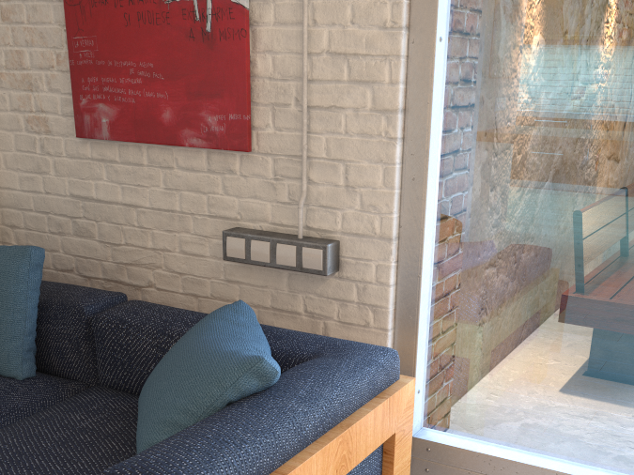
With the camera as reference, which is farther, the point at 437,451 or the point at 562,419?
the point at 437,451

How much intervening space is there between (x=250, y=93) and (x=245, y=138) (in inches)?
5.4

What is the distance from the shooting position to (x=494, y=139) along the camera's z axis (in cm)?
245

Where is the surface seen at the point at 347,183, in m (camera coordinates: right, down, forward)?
(0.09, -0.16, 2.60)

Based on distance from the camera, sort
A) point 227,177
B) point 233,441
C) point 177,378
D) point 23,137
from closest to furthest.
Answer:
1. point 233,441
2. point 177,378
3. point 227,177
4. point 23,137

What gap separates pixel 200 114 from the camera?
279cm

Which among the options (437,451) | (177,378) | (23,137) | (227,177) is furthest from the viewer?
(23,137)

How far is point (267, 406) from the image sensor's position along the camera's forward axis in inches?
73.4

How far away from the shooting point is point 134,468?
156 centimetres

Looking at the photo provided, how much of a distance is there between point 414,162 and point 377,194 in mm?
147

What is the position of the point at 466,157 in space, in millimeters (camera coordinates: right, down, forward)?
(444, -232, 2497)

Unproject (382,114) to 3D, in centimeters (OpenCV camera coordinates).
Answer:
(19, -35, 251)

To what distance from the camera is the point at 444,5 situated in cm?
245

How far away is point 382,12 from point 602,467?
4.89 ft

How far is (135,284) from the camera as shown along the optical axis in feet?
10.2

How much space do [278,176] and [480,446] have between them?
3.59 ft

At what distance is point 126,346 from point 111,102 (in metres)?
0.90

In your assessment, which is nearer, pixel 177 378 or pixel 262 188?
pixel 177 378

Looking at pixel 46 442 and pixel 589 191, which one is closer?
pixel 46 442

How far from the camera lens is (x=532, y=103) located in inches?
93.6

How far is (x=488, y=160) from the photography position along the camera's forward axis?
2.46m

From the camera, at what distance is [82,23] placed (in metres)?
2.98

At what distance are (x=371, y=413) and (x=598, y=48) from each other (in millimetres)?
1138
